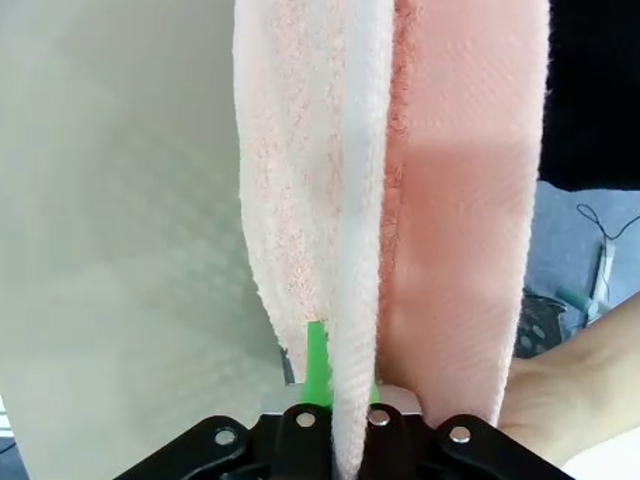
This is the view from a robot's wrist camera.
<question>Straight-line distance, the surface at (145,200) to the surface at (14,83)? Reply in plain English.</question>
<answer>The 3D distance between the surface at (145,200) and the surface at (14,83) comes to 6.8 in.</answer>
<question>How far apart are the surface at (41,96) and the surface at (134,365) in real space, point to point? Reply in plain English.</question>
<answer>The distance separating the surface at (41,96) and the surface at (134,365) is roughly 11.6 in.</answer>
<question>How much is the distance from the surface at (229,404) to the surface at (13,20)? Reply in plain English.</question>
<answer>A string stretched from the surface at (229,404) to the surface at (13,20) would measure 18.4 in.</answer>
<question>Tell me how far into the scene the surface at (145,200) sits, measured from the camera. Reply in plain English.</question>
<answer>In camera coordinates, the surface at (145,200) has a depth of 18.4 in.</answer>
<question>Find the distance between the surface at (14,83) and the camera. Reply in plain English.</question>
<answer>The surface at (14,83) is at a depth of 15.8 in.</answer>
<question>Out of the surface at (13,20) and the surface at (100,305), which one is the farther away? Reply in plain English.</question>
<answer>Comparing the surface at (100,305) and the surface at (13,20), the more distant object is the surface at (100,305).</answer>
